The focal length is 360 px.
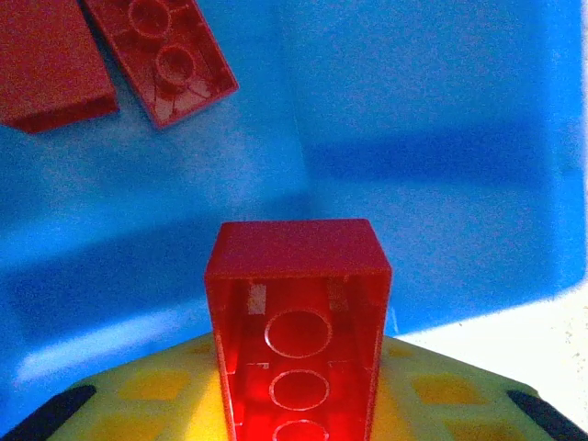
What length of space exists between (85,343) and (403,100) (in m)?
0.146

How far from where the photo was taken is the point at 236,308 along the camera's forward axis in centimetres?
6.9

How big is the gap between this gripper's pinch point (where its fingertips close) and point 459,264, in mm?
50

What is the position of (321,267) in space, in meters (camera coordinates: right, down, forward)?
(0.005, 0.008, 0.064)

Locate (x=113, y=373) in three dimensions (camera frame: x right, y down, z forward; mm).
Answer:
(-34, 29, 67)

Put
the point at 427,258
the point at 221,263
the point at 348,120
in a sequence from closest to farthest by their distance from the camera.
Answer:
the point at 221,263 < the point at 427,258 < the point at 348,120

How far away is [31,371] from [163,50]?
127 millimetres

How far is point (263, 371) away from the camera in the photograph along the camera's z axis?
0.249ft

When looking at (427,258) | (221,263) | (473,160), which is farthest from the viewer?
(427,258)

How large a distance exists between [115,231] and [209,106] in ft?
0.205

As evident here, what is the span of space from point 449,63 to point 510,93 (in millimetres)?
18

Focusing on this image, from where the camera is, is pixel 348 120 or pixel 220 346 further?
pixel 348 120

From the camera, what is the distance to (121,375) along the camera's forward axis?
6.7 cm

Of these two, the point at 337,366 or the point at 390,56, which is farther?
the point at 390,56

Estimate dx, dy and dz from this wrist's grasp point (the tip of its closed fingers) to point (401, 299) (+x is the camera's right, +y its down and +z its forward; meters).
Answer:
(0.037, -0.006, 0.033)

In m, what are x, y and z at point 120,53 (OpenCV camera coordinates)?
(-0.058, -0.056, 0.119)

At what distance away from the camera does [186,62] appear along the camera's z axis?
0.123 m

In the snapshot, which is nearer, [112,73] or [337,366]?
[337,366]

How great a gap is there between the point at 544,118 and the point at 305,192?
108 mm

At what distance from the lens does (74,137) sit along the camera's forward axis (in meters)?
0.130

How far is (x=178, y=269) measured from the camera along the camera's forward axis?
150 mm

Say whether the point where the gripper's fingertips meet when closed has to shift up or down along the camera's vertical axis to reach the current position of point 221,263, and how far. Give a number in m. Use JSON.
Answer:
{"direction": "up", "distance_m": 0.026}

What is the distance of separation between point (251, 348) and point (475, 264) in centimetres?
6.2

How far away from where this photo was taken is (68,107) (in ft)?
0.352

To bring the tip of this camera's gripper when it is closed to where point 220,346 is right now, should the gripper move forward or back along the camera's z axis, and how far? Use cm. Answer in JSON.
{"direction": "back", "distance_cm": 2.6}

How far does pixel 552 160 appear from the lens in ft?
0.234

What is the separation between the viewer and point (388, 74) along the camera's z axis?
0.108 metres
